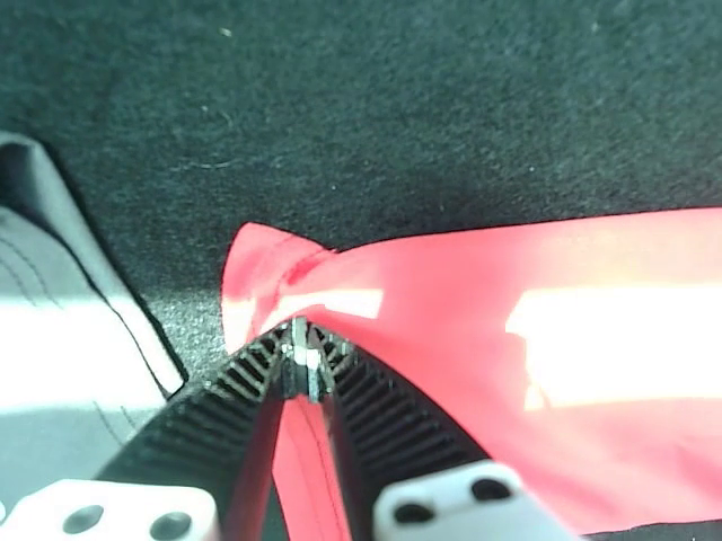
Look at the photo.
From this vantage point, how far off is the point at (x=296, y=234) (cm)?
13.2 cm
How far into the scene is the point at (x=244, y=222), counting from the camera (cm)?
12.9 cm
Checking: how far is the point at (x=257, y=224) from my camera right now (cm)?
13.0 cm
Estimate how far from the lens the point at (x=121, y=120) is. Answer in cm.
11.3 cm
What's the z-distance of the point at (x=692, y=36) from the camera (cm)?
10.7 cm
